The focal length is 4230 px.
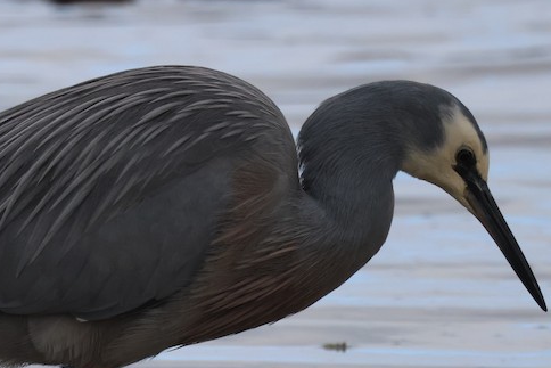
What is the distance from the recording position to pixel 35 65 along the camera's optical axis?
3033 centimetres

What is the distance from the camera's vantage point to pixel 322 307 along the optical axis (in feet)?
63.0

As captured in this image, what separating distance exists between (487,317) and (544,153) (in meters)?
6.68

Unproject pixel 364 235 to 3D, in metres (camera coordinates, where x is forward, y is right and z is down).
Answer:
(14.10, 0.30, 0.17)

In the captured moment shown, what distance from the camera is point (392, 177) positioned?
1442cm

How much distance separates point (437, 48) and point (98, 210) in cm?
1854

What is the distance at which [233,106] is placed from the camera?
14.0 meters

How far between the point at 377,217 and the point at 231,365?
323 centimetres

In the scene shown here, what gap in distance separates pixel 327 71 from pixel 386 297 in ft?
34.6

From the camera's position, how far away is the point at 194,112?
46.1 feet

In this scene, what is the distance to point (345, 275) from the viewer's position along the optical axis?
14225 millimetres

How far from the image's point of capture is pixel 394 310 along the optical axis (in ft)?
61.8

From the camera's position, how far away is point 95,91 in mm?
14587

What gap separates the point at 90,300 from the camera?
537 inches

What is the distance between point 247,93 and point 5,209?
37.6 inches

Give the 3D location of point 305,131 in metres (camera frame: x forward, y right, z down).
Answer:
(14.44, 0.10, -0.18)

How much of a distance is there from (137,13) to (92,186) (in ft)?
72.1

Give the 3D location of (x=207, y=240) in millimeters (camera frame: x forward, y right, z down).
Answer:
(13592, -218, 183)
